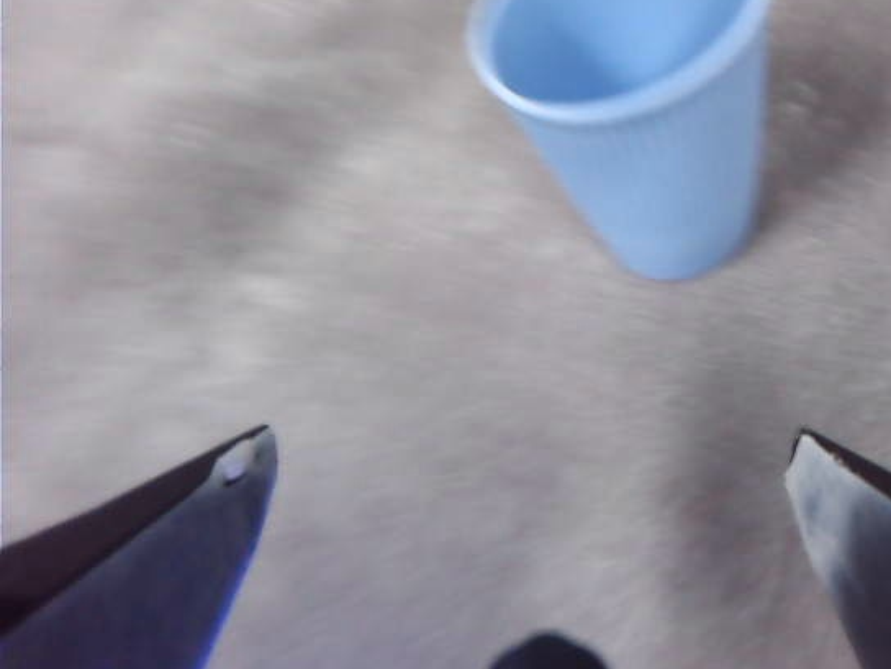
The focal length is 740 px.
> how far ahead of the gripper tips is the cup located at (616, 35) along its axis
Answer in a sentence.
In the pointing direction, the distance still to close between the jaws and the cup located at (616, 35) is 14.9 centimetres.
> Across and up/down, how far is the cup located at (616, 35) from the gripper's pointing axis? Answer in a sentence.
Aligning the claw with the cup located at (616, 35) in the gripper frame takes 2.7 centimetres to the right and 6.6 centimetres up.
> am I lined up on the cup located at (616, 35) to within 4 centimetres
no
